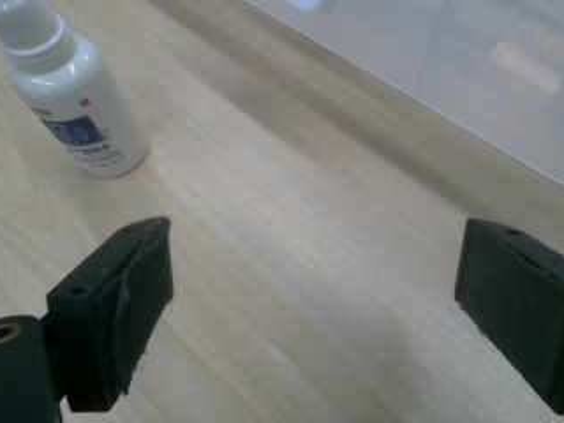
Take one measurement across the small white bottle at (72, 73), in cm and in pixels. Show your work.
Physical size ~ 2.8 cm
Endpoints: (26, 101), (100, 58)
Apparent size = sqrt((100 - 26)**2 + (101 - 58)**2) = 86 px
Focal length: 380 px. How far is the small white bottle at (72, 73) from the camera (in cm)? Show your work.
Distance from the camera = focal length * physical size / apparent size = 380 * 2.8 / 86 = 12.4 cm
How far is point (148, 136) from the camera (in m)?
0.174
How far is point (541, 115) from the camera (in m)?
0.169
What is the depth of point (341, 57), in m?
0.190
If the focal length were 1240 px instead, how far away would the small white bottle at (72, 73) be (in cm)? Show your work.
Distance from the camera = focal length * physical size / apparent size = 1240 * 2.8 / 86 = 40.4 cm
